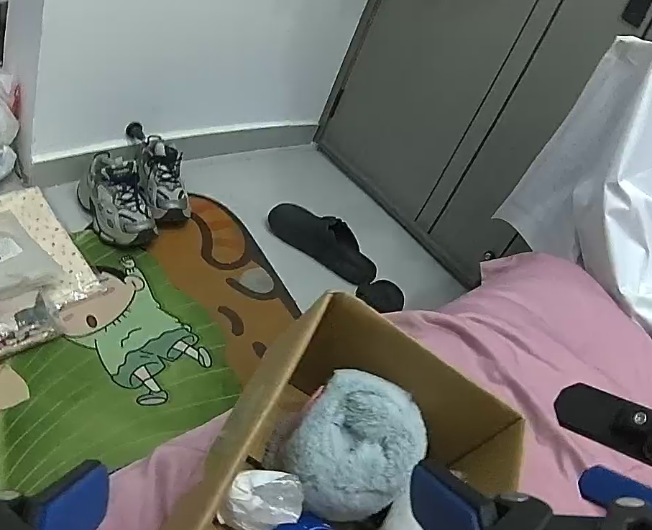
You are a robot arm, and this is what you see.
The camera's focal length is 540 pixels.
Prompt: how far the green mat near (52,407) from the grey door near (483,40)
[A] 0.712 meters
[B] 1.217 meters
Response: B

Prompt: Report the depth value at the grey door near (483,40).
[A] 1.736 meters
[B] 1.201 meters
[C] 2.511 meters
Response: B

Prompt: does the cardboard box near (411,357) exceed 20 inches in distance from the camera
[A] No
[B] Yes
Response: A

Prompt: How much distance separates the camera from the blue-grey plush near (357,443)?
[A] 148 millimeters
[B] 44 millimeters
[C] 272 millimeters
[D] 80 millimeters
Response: C

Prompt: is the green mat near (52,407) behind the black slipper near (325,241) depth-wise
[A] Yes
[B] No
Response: B

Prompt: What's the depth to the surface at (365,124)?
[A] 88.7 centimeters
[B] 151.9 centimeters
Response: B

